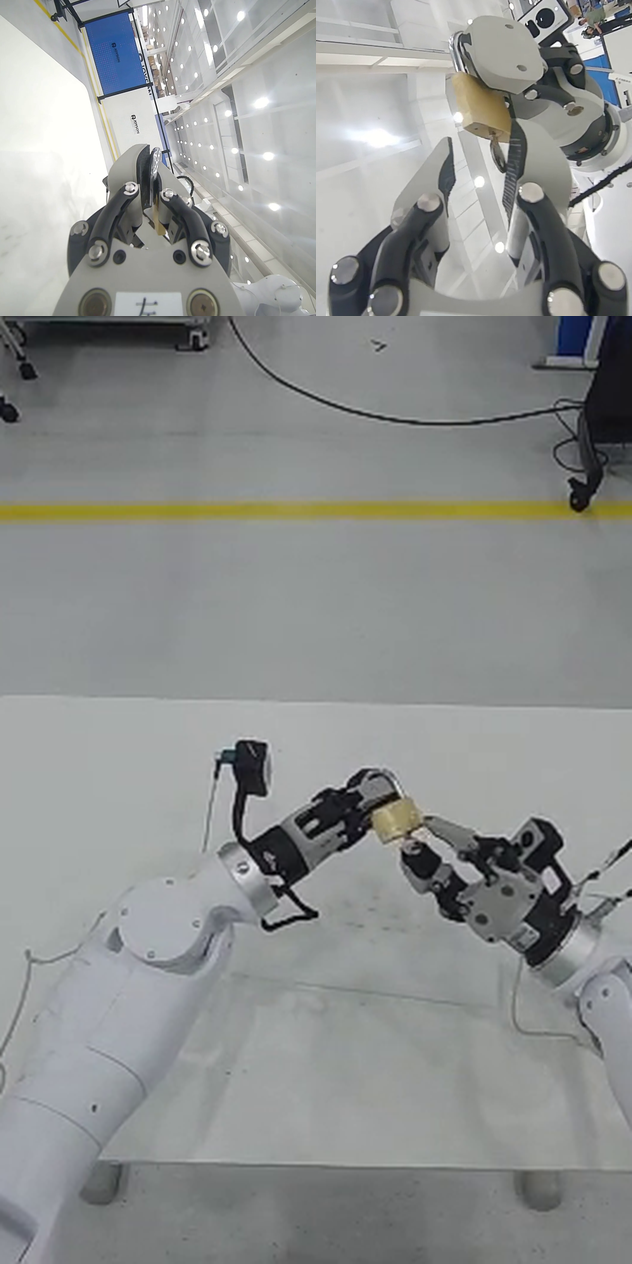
Query: When you look at this photo, can you tell me which of the two, point [400, 14] or the padlock near [481, 110], is positioned farther away from the camera that took it?
Result: point [400, 14]
Query: Which is the more faraway one, point [331, 48] or point [398, 290]?
Result: point [331, 48]
Query: Along the viewing direction, how far away is point [486, 227]? I need it in feet. A rough figure will do.
Result: 15 feet
Query: Nearer to camera: point [428, 33], or point [335, 177]?
Result: point [335, 177]
